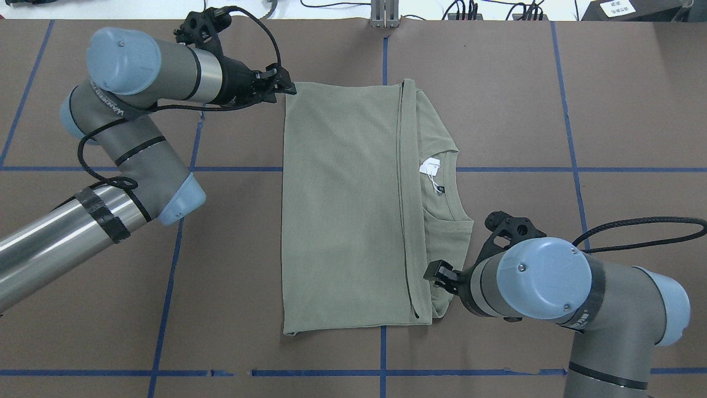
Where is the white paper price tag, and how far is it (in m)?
(430, 167), 0.897 m
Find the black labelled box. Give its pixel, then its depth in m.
(610, 10), 1.100 m
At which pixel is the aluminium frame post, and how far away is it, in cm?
(384, 13), 99.1 cm
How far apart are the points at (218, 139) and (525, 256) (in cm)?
75.6
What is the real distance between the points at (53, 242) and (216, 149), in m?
0.42
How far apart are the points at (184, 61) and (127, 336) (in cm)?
50.8
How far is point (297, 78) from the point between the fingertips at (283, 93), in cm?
19.3
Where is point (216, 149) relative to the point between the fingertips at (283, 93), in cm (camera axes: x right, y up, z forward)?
-16.9, -8.8, 10.0
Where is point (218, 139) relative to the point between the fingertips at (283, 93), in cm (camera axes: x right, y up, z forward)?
-17.1, -6.6, 11.7
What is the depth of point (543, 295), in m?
0.39
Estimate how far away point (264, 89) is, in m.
0.71
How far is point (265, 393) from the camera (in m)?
0.74
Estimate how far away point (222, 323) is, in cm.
78.6
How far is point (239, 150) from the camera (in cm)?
90.6
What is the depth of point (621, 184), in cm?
89.1
